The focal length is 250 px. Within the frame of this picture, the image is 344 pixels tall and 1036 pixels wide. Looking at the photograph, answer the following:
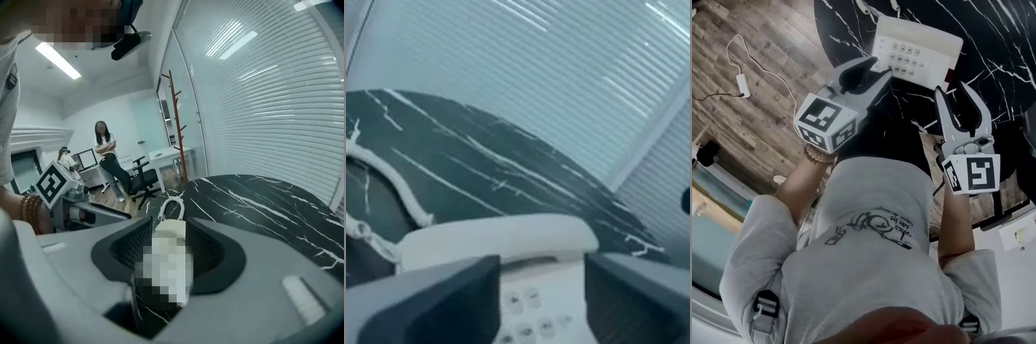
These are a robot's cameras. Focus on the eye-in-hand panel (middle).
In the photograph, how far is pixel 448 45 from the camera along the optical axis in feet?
2.518

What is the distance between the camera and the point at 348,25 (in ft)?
2.621

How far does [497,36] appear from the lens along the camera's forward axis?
72.9cm

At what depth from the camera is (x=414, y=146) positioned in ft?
1.340

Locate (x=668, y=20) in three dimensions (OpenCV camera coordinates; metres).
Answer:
(0.471, -0.463, 0.607)

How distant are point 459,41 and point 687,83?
775 millimetres

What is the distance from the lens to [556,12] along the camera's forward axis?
667mm

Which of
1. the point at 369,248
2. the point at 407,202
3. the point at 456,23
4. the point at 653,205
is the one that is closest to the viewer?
the point at 369,248

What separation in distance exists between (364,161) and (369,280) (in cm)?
16.8

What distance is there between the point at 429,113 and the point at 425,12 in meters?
0.496

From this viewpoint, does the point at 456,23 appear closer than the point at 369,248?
No

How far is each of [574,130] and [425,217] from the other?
622 mm

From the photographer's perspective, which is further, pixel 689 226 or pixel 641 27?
pixel 689 226

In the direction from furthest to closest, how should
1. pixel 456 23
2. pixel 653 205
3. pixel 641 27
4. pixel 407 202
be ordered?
pixel 653 205 → pixel 456 23 → pixel 641 27 → pixel 407 202

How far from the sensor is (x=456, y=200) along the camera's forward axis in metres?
0.368

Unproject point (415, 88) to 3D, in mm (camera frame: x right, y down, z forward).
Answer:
(-385, -301, 853)

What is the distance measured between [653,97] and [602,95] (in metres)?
0.169

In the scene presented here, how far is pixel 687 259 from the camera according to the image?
3.004 ft

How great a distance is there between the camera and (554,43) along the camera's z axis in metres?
0.705

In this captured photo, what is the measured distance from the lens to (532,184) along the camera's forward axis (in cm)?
53.6

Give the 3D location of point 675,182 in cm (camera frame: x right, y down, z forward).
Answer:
(56.8, 5.1, 80.4)

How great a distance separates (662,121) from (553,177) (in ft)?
1.449

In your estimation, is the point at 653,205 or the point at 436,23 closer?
the point at 436,23
